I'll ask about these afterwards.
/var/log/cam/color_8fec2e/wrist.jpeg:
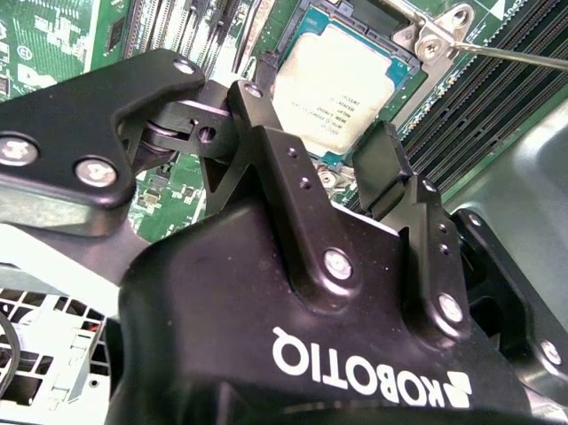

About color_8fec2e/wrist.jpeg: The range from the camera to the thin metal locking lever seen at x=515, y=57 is 10.4 centimetres.
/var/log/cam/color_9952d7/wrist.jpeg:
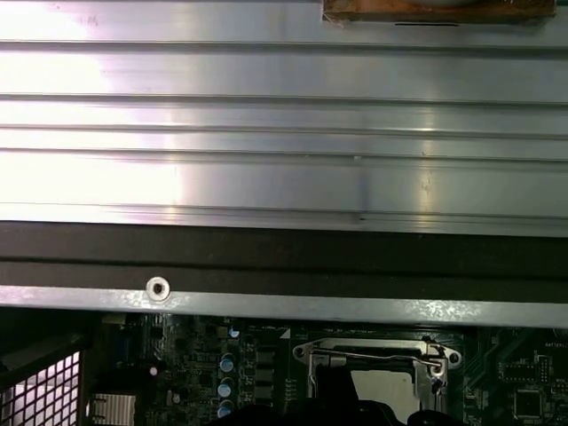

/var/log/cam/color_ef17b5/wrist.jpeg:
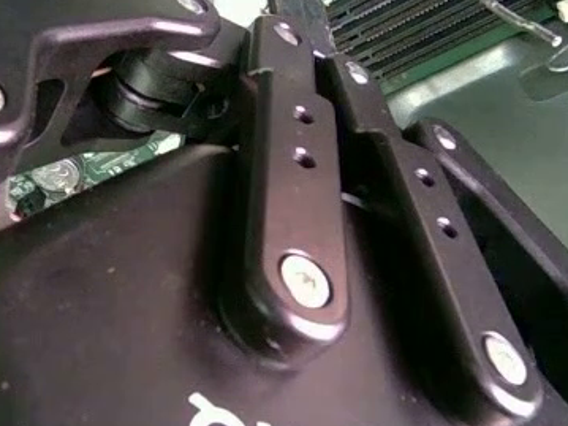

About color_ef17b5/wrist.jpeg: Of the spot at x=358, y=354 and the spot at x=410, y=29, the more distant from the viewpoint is the spot at x=410, y=29.
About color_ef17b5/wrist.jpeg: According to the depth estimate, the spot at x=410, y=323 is 7.7 centimetres from the camera.
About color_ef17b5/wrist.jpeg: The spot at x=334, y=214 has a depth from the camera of 7.5 centimetres.
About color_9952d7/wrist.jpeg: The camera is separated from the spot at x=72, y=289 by 7.4 centimetres.
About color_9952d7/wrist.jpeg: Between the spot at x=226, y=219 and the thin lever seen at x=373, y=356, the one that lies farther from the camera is the spot at x=226, y=219.
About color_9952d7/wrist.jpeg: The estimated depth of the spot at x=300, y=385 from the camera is 21.7 centimetres.
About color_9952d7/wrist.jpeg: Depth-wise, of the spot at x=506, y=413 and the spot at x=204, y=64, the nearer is the spot at x=506, y=413.
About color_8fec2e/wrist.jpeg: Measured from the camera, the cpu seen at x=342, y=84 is 13.4 centimetres away.
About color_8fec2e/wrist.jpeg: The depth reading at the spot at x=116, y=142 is 6.5 centimetres.
